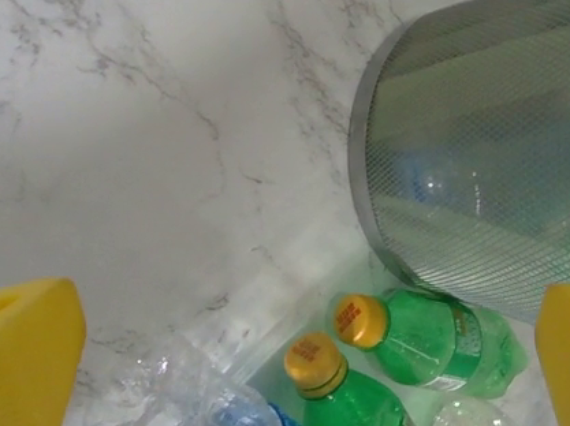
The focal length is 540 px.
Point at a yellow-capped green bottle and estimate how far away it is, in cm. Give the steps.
Pixel: (440, 343)
Edge pixels: (419, 385), (437, 297)
Size in the image = √((437 - 419)² + (385 - 297)²) = 90 px
Actual size ≈ 5.4 cm
Depth = focal length × actual size / size in the image = 540 × 5.4 / 90 = 32.4 cm
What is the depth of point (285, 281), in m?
0.32
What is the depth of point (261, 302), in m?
0.31
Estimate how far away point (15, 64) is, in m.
0.23
